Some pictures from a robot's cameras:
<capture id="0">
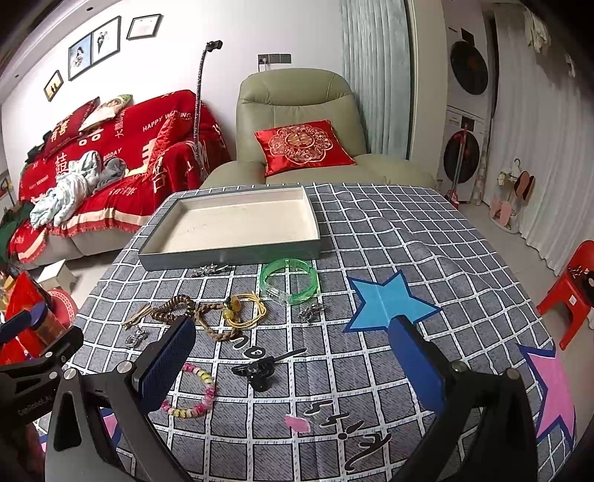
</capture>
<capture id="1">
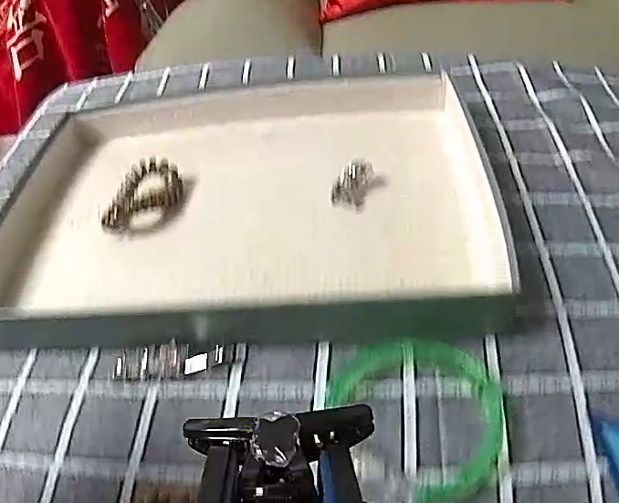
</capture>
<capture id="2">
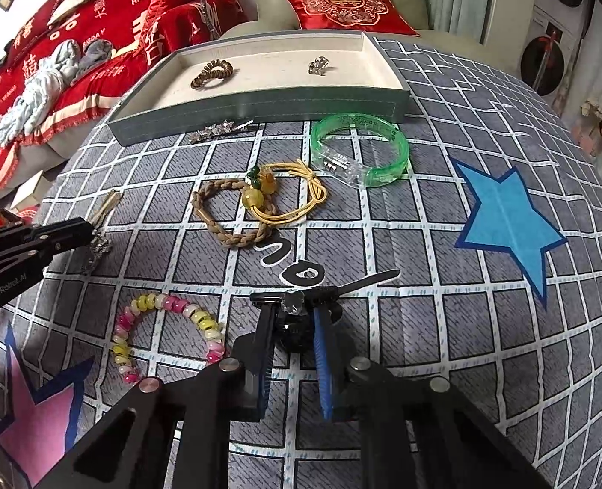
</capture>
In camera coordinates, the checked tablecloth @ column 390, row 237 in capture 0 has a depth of 36.8 centimeters.
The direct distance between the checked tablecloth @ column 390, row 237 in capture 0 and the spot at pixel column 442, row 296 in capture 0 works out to 14.4 centimeters.
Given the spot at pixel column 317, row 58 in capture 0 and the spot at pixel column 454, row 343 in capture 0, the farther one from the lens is the spot at pixel column 317, row 58 in capture 0.
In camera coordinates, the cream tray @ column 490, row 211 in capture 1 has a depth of 27.8 centimeters.
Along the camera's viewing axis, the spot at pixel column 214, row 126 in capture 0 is 137.1 centimeters out.
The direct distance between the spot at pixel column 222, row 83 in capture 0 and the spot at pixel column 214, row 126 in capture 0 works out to 39.9 centimeters.
